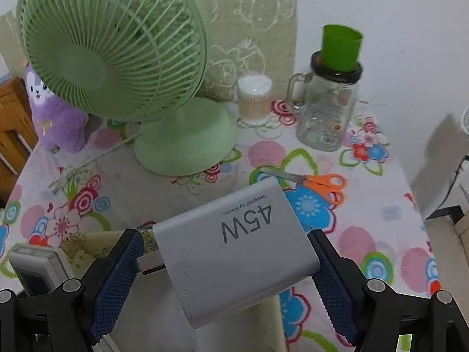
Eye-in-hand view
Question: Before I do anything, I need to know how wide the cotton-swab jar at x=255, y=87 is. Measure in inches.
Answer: Close to 2.1 inches.

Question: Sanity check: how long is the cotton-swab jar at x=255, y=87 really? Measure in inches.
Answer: Somewhere around 3.4 inches.

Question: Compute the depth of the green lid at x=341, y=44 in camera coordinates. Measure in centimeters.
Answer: The depth is 25.9 centimeters.

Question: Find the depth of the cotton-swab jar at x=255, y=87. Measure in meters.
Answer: It's roughly 0.384 meters from the lens.

